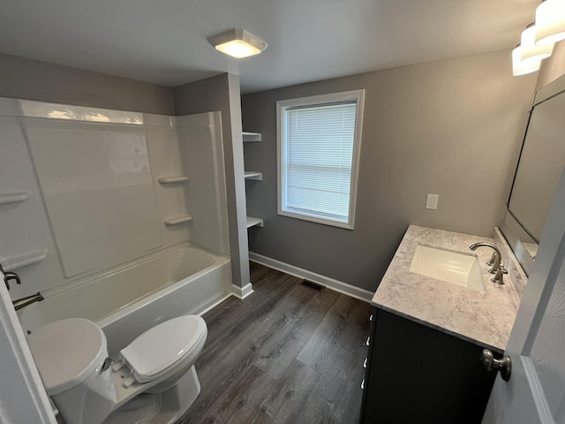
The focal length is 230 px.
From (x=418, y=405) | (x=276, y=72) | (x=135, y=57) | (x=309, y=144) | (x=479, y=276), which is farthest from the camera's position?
(x=309, y=144)

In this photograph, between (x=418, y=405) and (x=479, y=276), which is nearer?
(x=418, y=405)

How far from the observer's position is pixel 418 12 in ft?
3.53

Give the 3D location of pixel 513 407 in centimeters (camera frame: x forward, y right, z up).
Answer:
(61, 61, -52)

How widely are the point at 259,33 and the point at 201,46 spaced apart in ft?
1.30

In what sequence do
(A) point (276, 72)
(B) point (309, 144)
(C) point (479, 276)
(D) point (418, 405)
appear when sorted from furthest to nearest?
(B) point (309, 144), (A) point (276, 72), (C) point (479, 276), (D) point (418, 405)

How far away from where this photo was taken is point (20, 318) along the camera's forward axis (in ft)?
5.02

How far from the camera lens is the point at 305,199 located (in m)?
2.64

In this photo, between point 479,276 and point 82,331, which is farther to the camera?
point 479,276

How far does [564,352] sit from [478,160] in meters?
1.58

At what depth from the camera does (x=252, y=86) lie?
2334 mm

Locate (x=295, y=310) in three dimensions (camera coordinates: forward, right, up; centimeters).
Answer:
(223, 12, -96)

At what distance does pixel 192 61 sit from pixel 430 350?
2.18 meters

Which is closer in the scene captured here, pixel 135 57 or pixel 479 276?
pixel 479 276

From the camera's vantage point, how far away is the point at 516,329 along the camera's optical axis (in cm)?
69

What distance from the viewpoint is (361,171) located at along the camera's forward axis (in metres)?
2.13

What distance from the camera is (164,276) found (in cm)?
249

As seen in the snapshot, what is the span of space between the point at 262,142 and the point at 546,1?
224 centimetres

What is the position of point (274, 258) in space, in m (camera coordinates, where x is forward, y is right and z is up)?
(2.99, -0.11, -0.60)

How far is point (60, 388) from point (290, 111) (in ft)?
8.38

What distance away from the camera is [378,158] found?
2.02 m

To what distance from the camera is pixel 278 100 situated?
2445 millimetres

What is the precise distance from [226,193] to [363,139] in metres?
1.36
